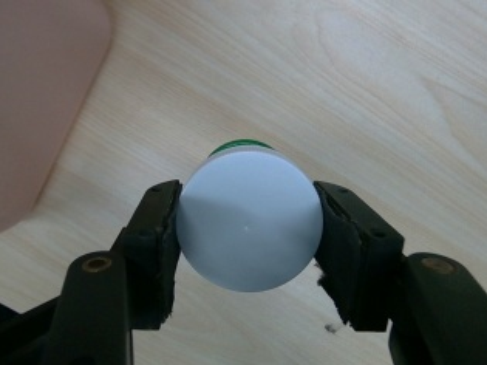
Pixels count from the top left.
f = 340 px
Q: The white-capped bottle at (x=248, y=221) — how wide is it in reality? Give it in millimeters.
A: ~39 millimeters
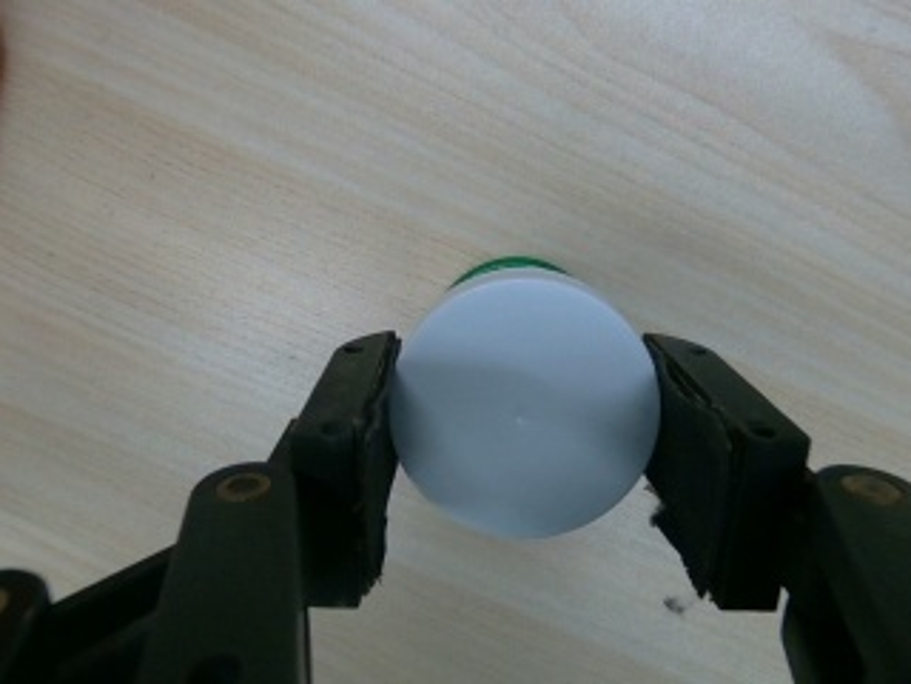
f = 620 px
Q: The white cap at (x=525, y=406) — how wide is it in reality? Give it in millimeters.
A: ~39 millimeters
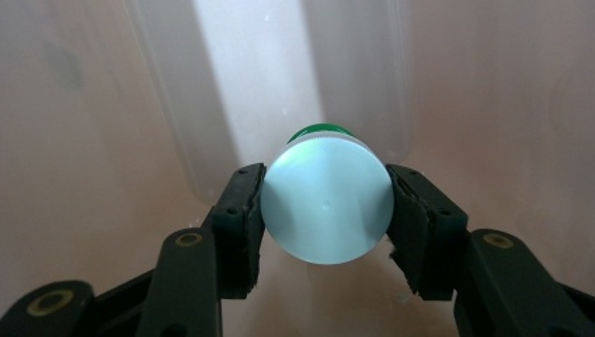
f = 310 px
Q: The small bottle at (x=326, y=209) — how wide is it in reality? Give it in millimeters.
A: ~39 millimeters
